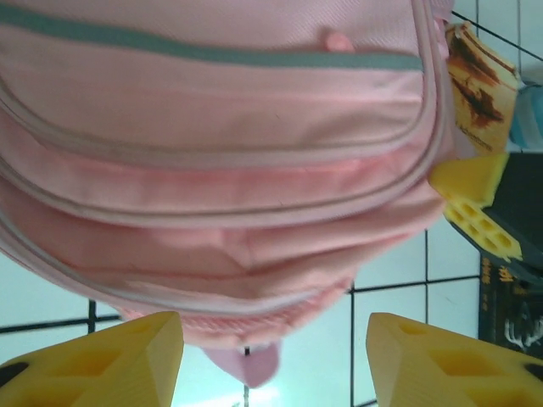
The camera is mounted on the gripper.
Of the two upright gridlines in a rule-of-thirds overlay, which one, left or right, is more distant from the grey reflective strip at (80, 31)? right
In standard image coordinates, is the x value of the grey reflective strip greater than half the image width? no
